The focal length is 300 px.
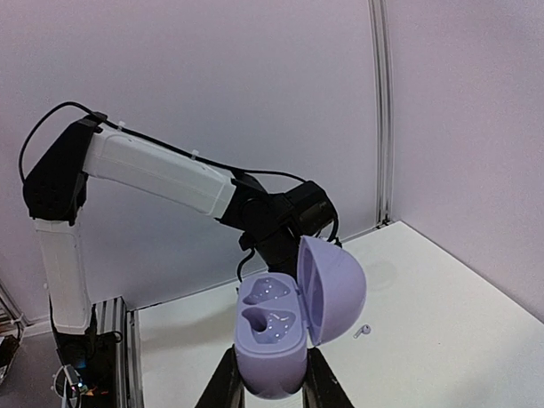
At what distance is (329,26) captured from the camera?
57.9 cm

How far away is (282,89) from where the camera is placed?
23.68 inches

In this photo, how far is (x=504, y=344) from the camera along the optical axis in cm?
38.0

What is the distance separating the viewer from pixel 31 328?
0.54 meters

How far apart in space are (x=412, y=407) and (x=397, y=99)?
643 mm

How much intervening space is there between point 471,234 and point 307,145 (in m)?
0.42

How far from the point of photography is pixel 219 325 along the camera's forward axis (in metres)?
0.55

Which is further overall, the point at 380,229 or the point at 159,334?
the point at 380,229

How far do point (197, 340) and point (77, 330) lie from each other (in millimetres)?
230

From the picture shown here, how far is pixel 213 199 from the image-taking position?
0.35 m

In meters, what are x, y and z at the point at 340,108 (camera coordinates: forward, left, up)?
(0.669, -0.160, 0.223)

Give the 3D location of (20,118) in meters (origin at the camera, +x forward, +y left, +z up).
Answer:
(0.421, 0.478, 0.163)

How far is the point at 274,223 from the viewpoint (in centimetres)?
39.0

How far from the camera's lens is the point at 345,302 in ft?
0.24

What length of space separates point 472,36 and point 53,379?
3.363ft

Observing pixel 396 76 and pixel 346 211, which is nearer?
pixel 396 76

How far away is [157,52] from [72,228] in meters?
0.35

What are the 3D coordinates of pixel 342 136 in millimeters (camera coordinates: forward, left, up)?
(701, -169, 161)

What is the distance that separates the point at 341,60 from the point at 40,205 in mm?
636

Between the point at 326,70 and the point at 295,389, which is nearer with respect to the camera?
the point at 295,389

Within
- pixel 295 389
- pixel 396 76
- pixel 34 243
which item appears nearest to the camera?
pixel 295 389

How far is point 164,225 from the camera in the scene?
622 millimetres

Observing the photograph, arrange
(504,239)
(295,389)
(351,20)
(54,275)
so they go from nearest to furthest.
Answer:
1. (295,389)
2. (54,275)
3. (504,239)
4. (351,20)
